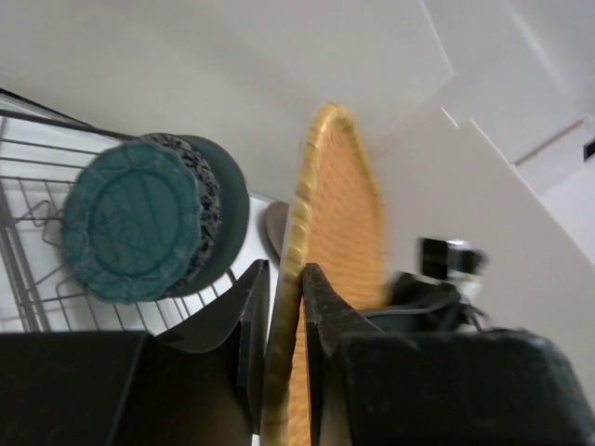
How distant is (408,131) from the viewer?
0.99 metres

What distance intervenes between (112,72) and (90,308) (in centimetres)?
37.6

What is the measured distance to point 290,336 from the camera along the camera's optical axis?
12.5 cm

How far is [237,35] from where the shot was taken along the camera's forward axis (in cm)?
60.1

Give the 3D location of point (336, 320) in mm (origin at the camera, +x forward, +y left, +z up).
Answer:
(85, -8, -21)

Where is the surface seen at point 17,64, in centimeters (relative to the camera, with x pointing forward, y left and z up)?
(52.0, 40.9, 23.6)

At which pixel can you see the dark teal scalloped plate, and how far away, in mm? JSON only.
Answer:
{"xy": [131, 224], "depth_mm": 451}

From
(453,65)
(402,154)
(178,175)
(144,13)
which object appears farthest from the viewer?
(402,154)

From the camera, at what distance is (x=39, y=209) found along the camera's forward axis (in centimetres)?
47.5

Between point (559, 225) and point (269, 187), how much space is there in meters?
0.68

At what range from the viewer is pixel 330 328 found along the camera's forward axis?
0.259 ft

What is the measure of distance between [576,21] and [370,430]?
122.9cm

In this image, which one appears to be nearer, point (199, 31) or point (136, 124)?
point (199, 31)

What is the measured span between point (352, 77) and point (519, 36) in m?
0.45

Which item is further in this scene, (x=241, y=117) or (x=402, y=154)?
(x=402, y=154)

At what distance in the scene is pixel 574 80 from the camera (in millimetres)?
1123

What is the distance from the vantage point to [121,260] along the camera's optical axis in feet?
1.44

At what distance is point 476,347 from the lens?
33mm
